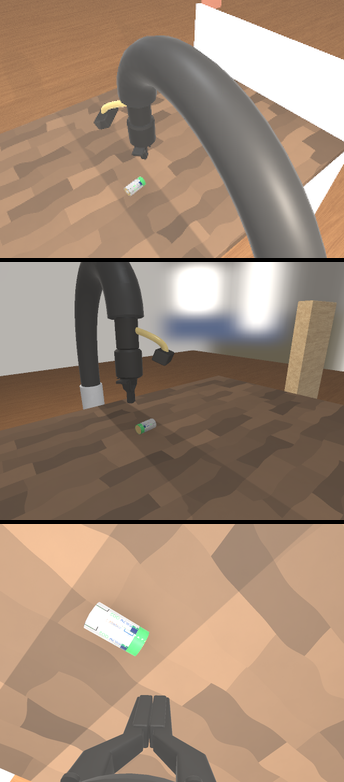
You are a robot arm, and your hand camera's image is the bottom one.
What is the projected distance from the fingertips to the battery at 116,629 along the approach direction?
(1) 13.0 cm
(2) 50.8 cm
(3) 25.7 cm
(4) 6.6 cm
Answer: 4
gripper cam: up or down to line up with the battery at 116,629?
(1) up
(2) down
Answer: 1
